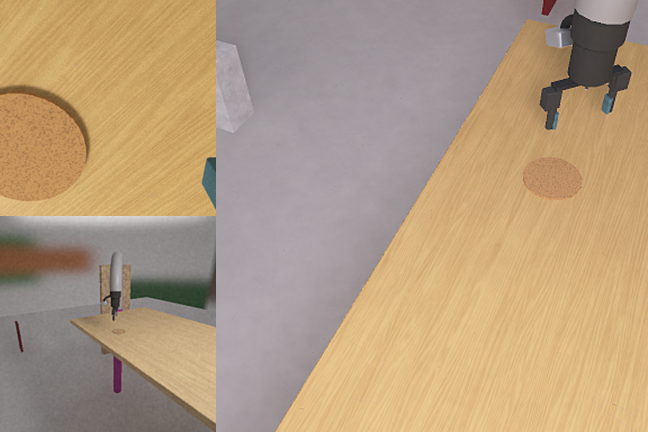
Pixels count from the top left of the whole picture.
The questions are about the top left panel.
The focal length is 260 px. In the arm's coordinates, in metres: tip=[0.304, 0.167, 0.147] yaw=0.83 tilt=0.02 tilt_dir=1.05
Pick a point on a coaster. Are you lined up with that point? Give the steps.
Coaster: at (25, 144)
Spot straight below the gripper: (98, 102)
Gap right in the image ≈ -0.052 m
Gap up in the image ≈ -0.030 m
Image right, in the arm's axes = (cos(yaw), sin(yaw)) = (cos(0.83), sin(0.83)) = (0.675, 0.738)
Image up, in the arm's axes = (-sin(yaw), cos(yaw)) = (-0.738, 0.675)
Move = gap right × image right + gap up × image up = -0.052 × (0.675, 0.738) + (-0.030) × (-0.738, 0.675) = (-0.013, -0.059) m
New position = tip + move = (0.304, 0.167) + (-0.013, -0.059) = (0.291, 0.108) m
Length of the move = √((-0.013)² + (-0.059)²) = 0.060 m
Lined up (within 0.02 m)? 0.060 ≥ 0.02, so no
